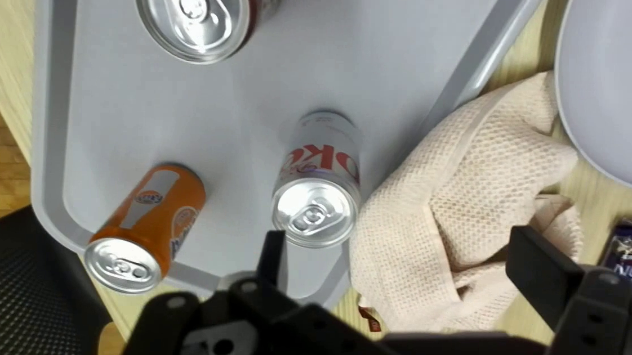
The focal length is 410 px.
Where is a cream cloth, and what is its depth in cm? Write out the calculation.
Location: (440, 214)
Opposite edges: (367, 304), (564, 145)
Apparent size = sqrt((564 - 367)^2 + (304 - 145)^2) = 253 px
True size ≈ 21.4 cm
Depth = focal length * true size / apparent size = 410 * 21.4 / 253 = 34.7 cm
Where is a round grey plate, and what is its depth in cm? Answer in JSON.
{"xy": [615, 72], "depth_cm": 29.1}
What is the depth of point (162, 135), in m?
0.347
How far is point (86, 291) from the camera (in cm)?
85.7
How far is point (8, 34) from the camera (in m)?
0.311
